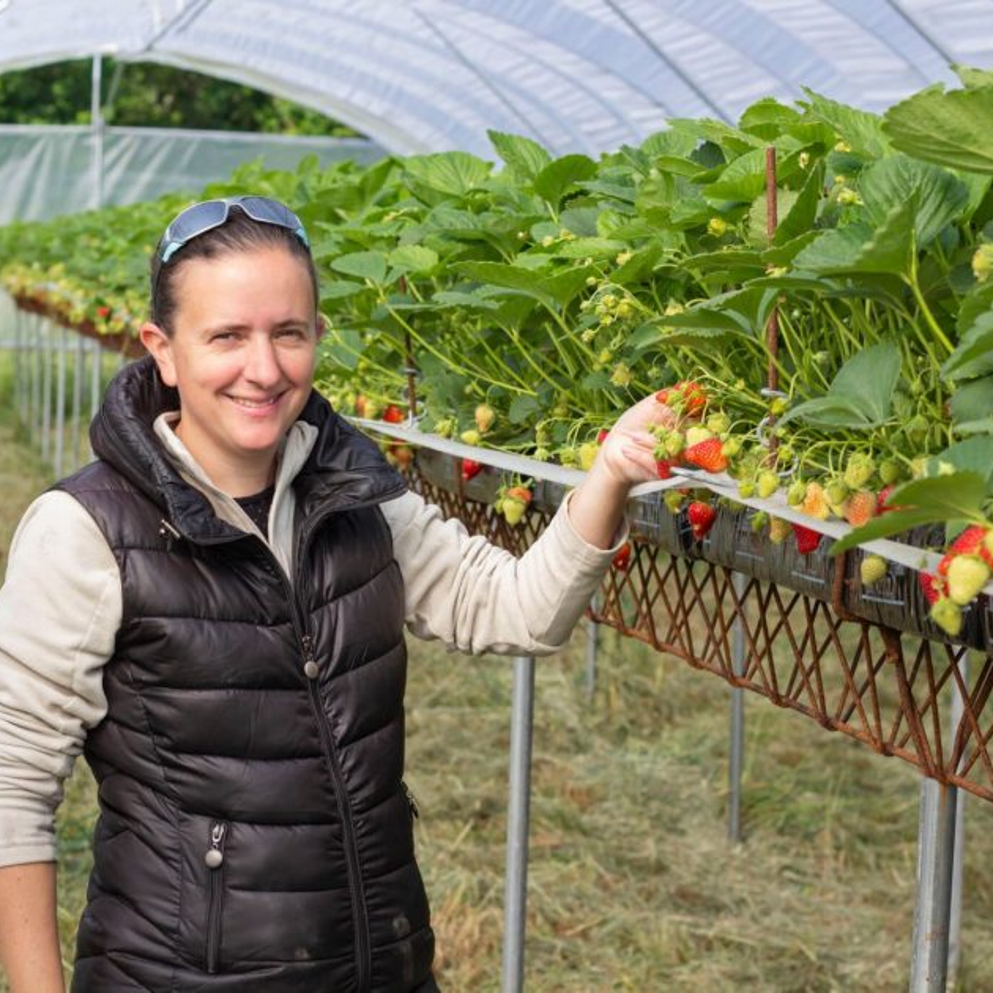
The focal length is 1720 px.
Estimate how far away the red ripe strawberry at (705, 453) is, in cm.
183.4
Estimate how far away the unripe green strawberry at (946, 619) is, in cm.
130.5
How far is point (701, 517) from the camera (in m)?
2.12
